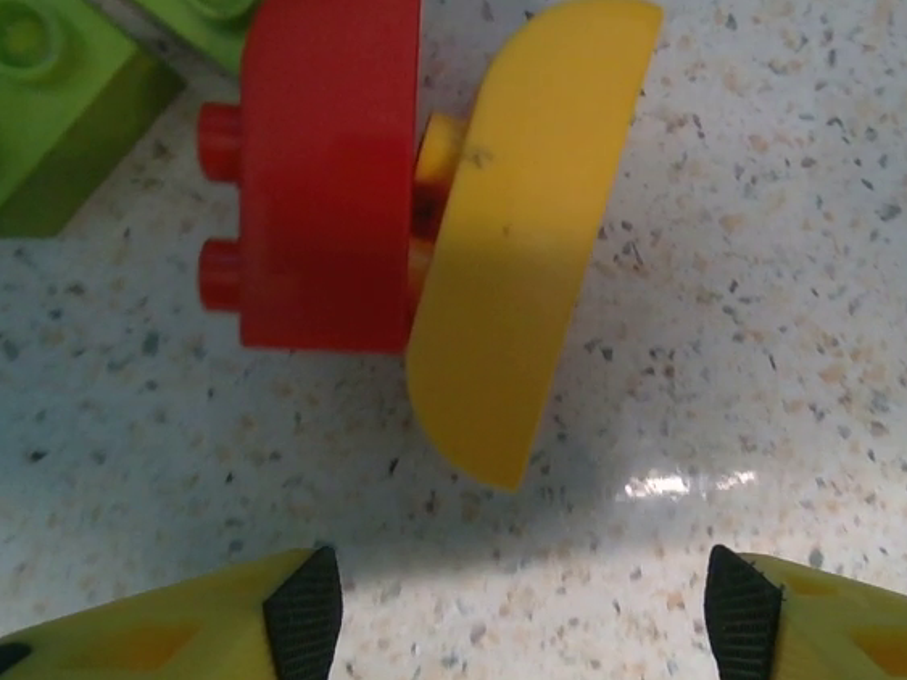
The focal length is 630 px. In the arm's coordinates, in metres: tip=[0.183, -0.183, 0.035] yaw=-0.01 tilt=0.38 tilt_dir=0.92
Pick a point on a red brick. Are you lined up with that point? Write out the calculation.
Red brick: at (331, 161)
Going straight down, the gripper lands at: (494, 516)
Error right in the image ~ -0.025 m
Error up in the image ~ 0.059 m
Image right, in the arm's axes = (cos(yaw), sin(yaw)) = (cos(-0.01), sin(-0.01)) = (1.000, -0.010)
Image up, in the arm's axes = (-sin(yaw), cos(yaw)) = (0.010, 1.000)
Move = error right * image right + error up * image up = -0.025 * (1.000, -0.010) + 0.059 * (0.010, 1.000) = (-0.024, 0.059) m
Goal = tip + move = (0.183, -0.183) + (-0.024, 0.059) = (0.159, -0.124) m
Length of the move = sqrt((-0.024)**2 + 0.059**2) = 0.064 m
Lined up (within 0.02 m)? 0.064 >= 0.02, so no
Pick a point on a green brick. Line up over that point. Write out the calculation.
Green brick: at (65, 113)
Going straight down, the gripper lands at: (494, 516)
Error right in the image ~ -0.057 m
Error up in the image ~ 0.065 m
Image right, in the arm's axes = (cos(yaw), sin(yaw)) = (cos(-0.01), sin(-0.01)) = (1.000, -0.010)
Image up, in the arm's axes = (-sin(yaw), cos(yaw)) = (0.010, 1.000)
Move = error right * image right + error up * image up = -0.057 * (1.000, -0.010) + 0.065 * (0.010, 1.000) = (-0.056, 0.066) m
Goal = tip + move = (0.183, -0.183) + (-0.056, 0.066) = (0.127, -0.117) m
Length of the move = sqrt((-0.056)**2 + 0.066**2) = 0.087 m
Lined up to begin with (within 0.02 m)? 0.087 >= 0.02, so no
